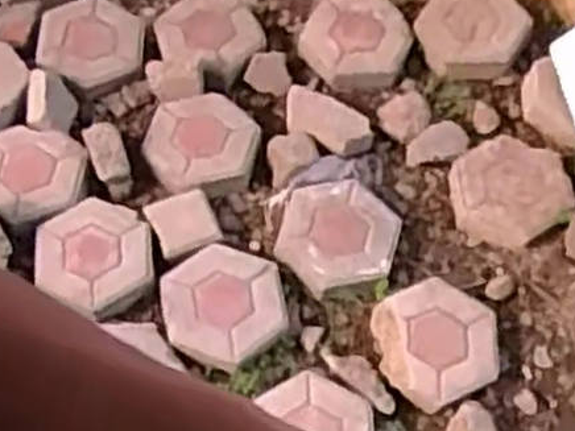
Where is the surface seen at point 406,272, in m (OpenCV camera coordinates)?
(0.211, 0.101, 1.764)

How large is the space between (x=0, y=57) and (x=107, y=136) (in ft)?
0.886

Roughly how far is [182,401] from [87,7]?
1.562 metres

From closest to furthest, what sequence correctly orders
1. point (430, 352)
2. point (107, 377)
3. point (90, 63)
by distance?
point (107, 377) → point (430, 352) → point (90, 63)

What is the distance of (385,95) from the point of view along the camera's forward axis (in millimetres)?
1875

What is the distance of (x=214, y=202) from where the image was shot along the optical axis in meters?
1.771

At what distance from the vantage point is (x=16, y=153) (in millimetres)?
1749

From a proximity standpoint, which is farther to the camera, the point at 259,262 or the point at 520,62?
the point at 520,62

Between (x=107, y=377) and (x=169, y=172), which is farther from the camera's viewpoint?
(x=169, y=172)

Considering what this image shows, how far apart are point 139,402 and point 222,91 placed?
144.8 cm

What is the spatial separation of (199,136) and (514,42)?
0.640 meters

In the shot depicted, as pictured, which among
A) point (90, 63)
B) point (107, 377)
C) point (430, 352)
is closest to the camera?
point (107, 377)

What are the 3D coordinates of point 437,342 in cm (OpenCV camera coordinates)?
(24.5, 20.9, 163.2)

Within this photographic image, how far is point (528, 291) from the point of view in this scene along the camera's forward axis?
1726 mm

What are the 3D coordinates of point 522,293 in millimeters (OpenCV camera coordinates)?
(404, 135, 1727)

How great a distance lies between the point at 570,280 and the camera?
5.644 feet

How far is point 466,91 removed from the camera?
1.933 meters

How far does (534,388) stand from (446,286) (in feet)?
0.722

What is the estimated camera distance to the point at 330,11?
192.0cm

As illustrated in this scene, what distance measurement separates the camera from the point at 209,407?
46.2 cm

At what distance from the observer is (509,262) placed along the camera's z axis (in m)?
1.751

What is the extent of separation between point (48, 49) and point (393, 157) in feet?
2.228

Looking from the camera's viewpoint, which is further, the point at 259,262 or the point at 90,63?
the point at 90,63
